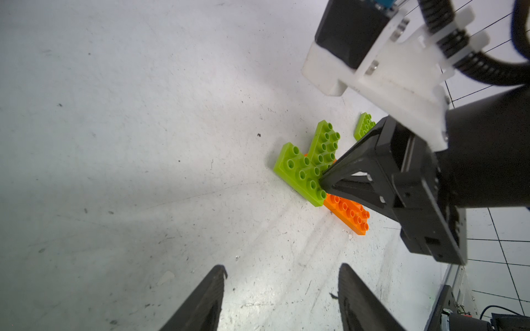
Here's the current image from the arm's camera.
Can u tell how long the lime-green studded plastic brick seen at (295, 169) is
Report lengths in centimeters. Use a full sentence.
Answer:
Measured end to end, the lime-green studded plastic brick seen at (295, 169) is approximately 6.2 cm.
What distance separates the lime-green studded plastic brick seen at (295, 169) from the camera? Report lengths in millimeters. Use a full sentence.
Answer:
The lime-green studded plastic brick seen at (295, 169) sits 180 mm from the camera.
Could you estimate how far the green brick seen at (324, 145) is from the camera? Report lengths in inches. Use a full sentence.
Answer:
Along the camera's viewing axis, the green brick seen at (324, 145) is 8.2 in out.
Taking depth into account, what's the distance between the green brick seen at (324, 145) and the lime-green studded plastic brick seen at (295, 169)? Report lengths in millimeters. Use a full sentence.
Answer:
A straight line from the green brick seen at (324, 145) to the lime-green studded plastic brick seen at (295, 169) would be 52 mm long.
